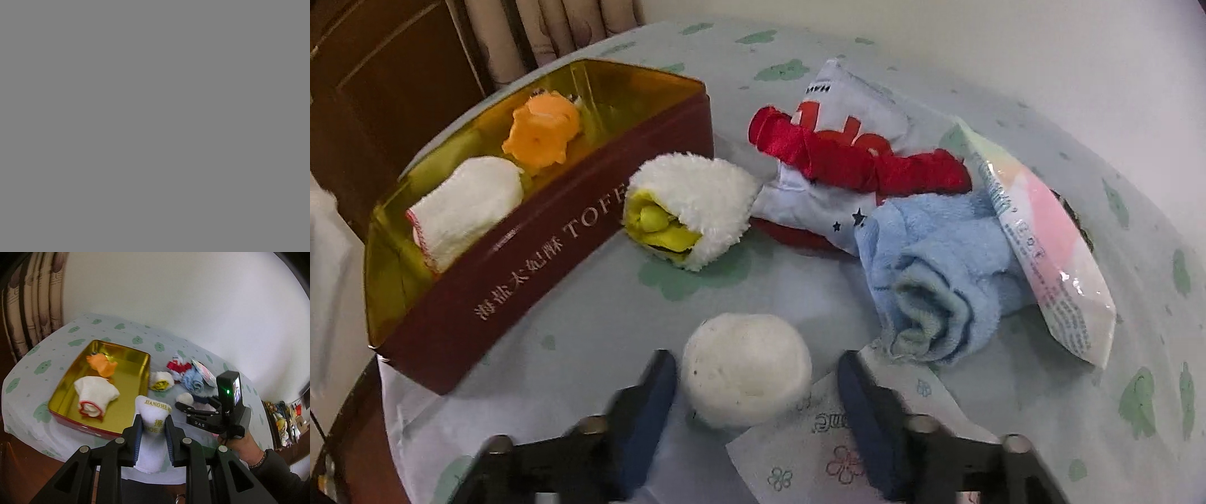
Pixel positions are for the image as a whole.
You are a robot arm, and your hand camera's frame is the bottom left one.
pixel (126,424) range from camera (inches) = 9.3
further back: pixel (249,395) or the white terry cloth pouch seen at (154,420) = pixel (249,395)
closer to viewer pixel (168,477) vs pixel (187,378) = pixel (168,477)
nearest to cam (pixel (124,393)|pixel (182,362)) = pixel (124,393)
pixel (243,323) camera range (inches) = 16.8
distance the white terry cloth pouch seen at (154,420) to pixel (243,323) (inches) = 26.6
